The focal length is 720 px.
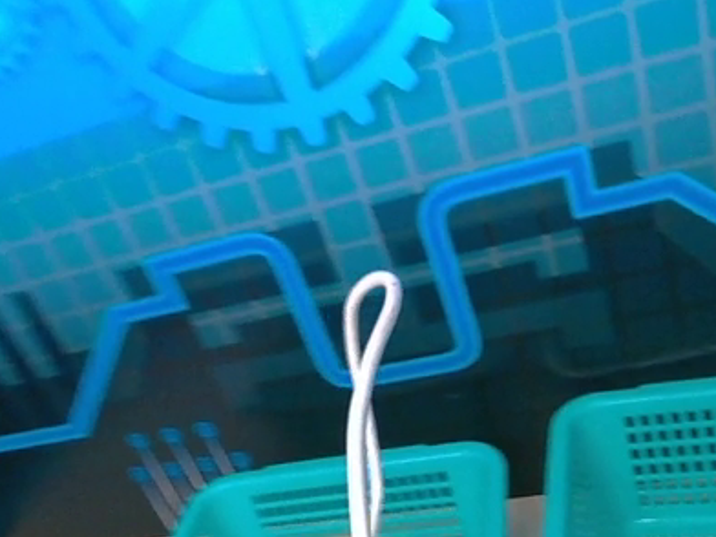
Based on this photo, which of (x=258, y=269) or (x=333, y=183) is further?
(x=258, y=269)

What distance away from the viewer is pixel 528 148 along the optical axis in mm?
467

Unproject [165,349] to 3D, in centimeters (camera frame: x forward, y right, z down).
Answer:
(59.9, -16.2, 6.9)

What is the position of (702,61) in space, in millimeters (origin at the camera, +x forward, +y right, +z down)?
(424, 202, -121)

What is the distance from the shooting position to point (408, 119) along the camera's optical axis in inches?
18.57

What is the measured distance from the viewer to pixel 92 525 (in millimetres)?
728

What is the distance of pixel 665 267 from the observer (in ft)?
1.600

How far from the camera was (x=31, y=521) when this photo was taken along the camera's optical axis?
0.744 metres

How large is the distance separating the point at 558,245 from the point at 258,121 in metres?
0.222

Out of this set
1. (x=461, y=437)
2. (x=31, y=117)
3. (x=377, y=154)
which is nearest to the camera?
(x=377, y=154)

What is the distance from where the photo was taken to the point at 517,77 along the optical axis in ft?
1.467

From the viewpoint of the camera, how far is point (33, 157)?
1.751 feet

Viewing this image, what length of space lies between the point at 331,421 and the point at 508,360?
0.530 feet

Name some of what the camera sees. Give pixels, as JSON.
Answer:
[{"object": "thin white cable", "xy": [366, 415]}]

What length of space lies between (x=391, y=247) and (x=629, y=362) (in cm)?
19.7

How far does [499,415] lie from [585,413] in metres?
0.075

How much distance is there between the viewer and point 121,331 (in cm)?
59.7

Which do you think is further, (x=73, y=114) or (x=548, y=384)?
(x=548, y=384)
